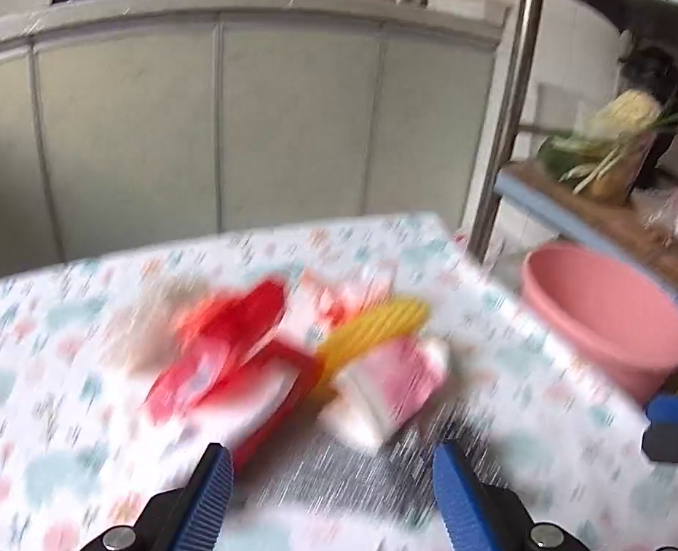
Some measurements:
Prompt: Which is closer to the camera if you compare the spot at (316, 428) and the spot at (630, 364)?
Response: spot at (316, 428)

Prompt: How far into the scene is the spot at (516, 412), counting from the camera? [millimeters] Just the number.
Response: 297

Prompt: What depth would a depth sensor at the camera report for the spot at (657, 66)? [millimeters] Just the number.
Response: 603

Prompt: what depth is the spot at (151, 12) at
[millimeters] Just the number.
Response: 737

